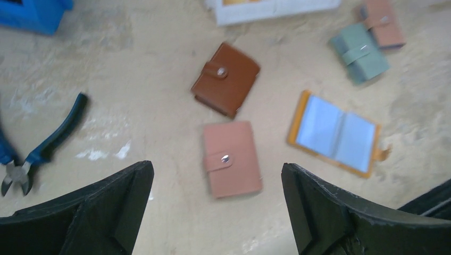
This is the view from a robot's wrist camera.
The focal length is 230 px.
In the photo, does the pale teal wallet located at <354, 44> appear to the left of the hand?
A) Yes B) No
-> B)
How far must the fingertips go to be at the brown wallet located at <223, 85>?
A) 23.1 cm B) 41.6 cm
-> A)
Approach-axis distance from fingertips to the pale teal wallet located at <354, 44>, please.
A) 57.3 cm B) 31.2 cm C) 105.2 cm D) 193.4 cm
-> B)
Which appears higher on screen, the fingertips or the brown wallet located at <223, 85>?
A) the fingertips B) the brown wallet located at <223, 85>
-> B)
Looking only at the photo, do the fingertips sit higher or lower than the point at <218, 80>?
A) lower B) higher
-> A)
